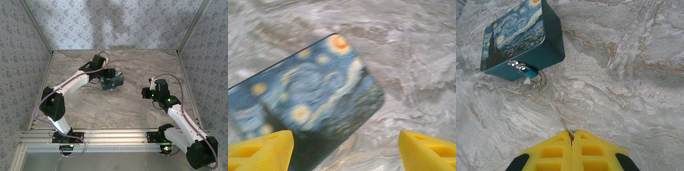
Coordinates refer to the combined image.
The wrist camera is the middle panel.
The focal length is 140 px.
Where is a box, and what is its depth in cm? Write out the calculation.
Position in the image: (310, 96)
Edges: (275, 64), (337, 147)
Apparent span = √((337 - 275)² + (147 - 64)²) = 104 px
Real span ≈ 12.7 cm
Distance from the camera = focal length · real span / apparent span = 140 · 12.7 / 104 = 17.1 cm
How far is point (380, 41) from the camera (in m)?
0.322
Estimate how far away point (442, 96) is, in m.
0.349
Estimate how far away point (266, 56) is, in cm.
24.0
